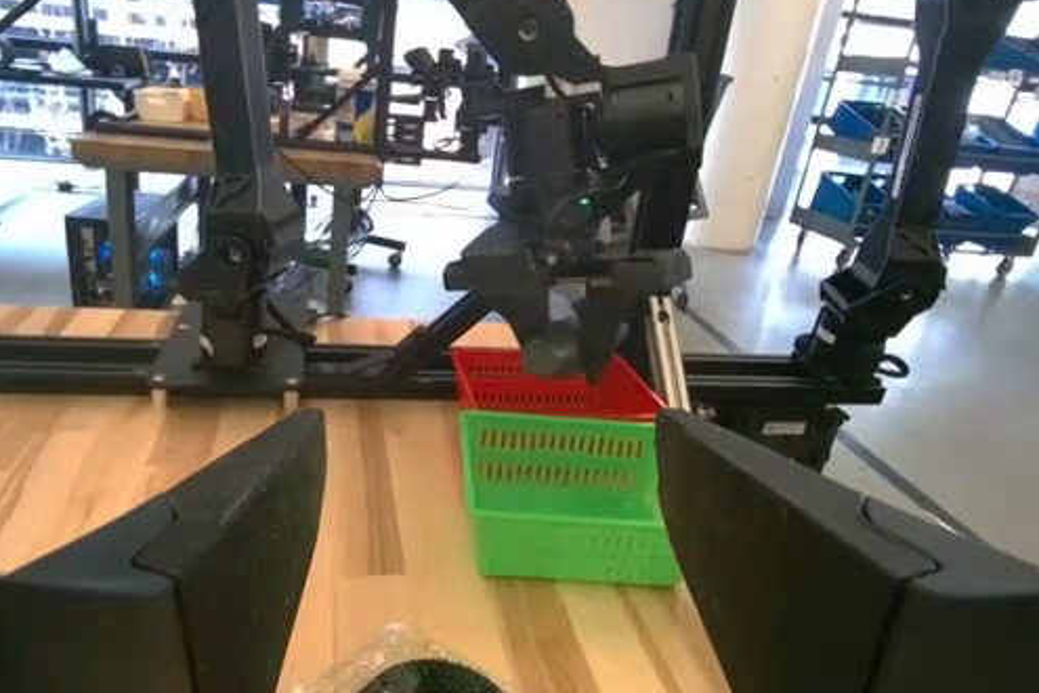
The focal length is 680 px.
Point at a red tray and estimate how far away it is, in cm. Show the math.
Position in the image: (498, 389)
Endpoints: (459, 377), (649, 390)
Size in the image = sqrt((649 - 459)^2 + (390 - 377)^2) = 190 px
Real size: about 15.9 cm
Distance = focal length * real size / size in the image = 680 * 15.9 / 190 = 56.9 cm
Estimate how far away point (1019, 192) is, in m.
4.264
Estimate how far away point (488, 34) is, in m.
0.438
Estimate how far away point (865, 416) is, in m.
2.549
